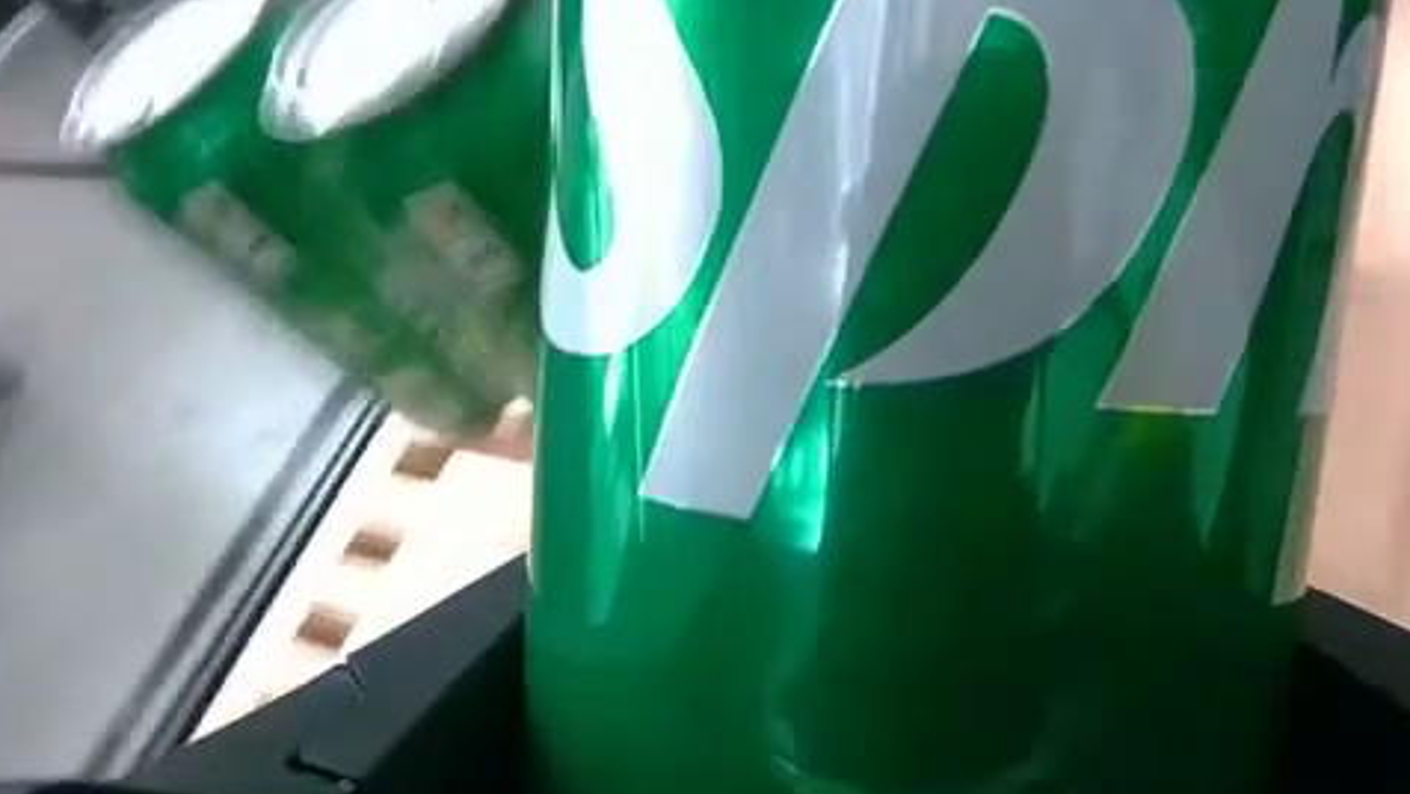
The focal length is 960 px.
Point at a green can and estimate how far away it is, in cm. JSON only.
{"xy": [949, 386], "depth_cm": 5.9}
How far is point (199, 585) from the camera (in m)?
1.857
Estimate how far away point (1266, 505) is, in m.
0.066
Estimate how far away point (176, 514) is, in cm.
201.6
